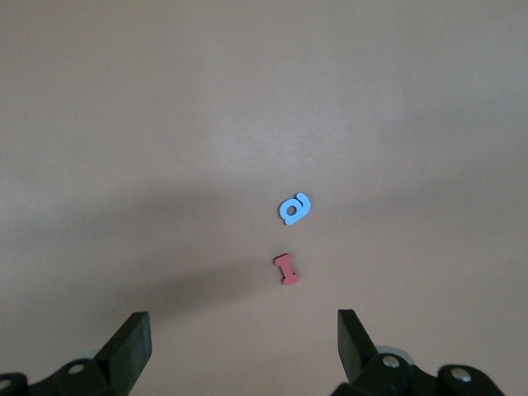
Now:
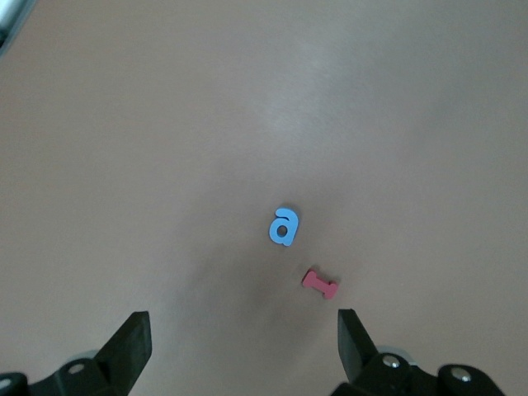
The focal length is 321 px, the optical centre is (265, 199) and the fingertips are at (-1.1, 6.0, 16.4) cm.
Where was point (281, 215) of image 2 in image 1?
[297, 197]
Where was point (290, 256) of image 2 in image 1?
[282, 236]
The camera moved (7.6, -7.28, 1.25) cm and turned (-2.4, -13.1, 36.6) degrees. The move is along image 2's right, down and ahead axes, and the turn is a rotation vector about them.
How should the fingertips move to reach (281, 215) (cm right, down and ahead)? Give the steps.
Same point in image 1: (297, 197)
Lens distortion: small
Corrected for the turn = (297, 197) rotated by (2.4, 13.1, -36.6) degrees = (357, 141)
Shift in x = 357 - 281 = 76 px
Pixels from centre = 357 - 265 = 92 px
Depth = (focal length * move right - pixels from centre * move ahead) / shift = (321 * 7.6 - 92 * 1.25) / 76 = (2439.6 - 115) / 76 = 2324.6 / 76 = 30.6 cm
Right of the camera = (x - centre x) * depth / focal length = (281 - 265) * 30.6 / 321 = 1.5 cm
Down from the camera = (y - centre y) * depth / focal length = (215 - 199) * 30.6 / 321 = 1.5 cm
From the fingertips = (right, down, depth) - fingertips = (1.5, 1.5, 30.6) - (-1.1, 6.0, 16.4) = (2.6, -4.5, 14.2) cm
Between the fingers? no
